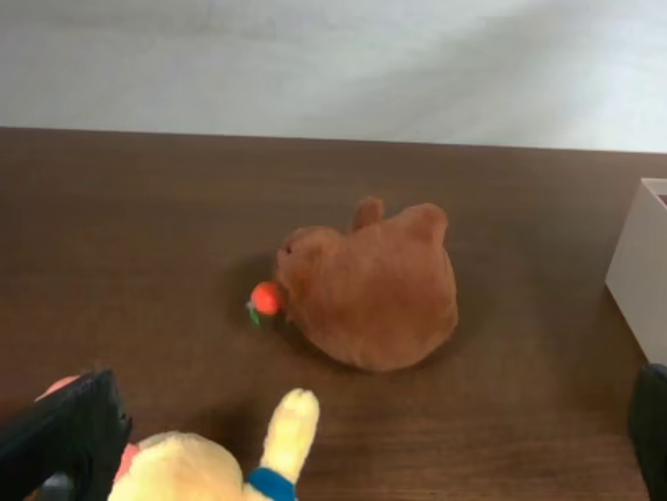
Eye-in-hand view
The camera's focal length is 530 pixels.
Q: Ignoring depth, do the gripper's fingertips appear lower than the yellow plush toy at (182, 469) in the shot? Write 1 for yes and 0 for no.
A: 0
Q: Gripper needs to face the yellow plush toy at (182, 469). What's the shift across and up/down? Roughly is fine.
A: 74 millimeters to the left, 103 millimeters down
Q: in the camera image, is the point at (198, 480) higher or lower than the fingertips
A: lower
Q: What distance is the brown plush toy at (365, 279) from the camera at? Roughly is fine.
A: around 298 millimeters
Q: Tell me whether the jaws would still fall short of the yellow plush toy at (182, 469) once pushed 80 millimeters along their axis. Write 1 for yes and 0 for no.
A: 0
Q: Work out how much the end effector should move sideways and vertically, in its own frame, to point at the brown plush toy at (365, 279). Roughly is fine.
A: 9 millimeters to the left, 95 millimeters down
